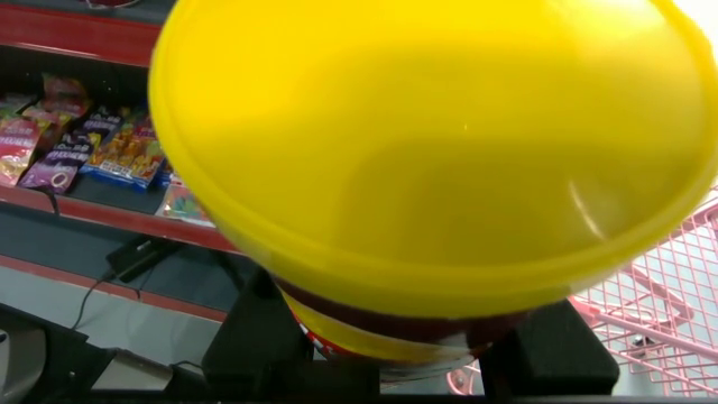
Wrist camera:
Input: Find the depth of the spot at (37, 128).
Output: 82.9 centimetres.
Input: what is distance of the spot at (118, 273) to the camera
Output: 107.0 centimetres.
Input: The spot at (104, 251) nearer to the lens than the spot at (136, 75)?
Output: Nope.
